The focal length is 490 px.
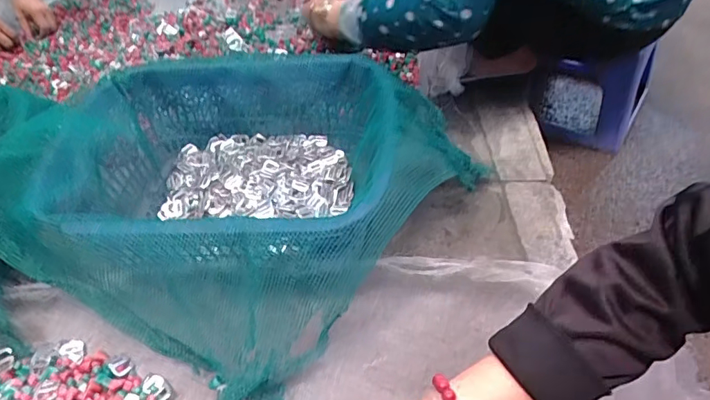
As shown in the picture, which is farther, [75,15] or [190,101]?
[75,15]

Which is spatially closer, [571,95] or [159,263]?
[159,263]

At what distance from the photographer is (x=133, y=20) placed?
1.23 metres

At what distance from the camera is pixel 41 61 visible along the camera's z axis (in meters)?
1.11

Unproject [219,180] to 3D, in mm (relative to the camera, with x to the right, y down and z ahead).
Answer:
(-207, -29, 756)

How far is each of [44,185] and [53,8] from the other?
854mm

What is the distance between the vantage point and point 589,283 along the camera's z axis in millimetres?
328

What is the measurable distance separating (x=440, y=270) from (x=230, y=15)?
810 mm

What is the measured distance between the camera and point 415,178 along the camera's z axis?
595mm

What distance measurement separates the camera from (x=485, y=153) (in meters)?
0.81

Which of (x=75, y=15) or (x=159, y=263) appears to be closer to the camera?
(x=159, y=263)

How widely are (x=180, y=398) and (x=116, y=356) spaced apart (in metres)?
0.11

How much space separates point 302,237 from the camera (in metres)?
0.52

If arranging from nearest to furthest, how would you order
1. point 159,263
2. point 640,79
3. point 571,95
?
point 159,263 → point 640,79 → point 571,95

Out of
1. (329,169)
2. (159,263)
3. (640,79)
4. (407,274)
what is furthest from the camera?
(640,79)

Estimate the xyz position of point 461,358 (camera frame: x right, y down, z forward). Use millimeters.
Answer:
(122, 180, 563)

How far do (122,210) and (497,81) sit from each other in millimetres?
713

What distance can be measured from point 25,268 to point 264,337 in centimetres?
30.6

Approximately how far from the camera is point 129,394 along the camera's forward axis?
0.56 meters

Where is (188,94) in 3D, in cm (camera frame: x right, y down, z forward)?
(-26.7, -16.9, 79.1)

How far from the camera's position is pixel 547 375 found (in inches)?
12.42

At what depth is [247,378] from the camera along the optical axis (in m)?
0.55

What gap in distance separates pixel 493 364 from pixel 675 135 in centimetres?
99.7
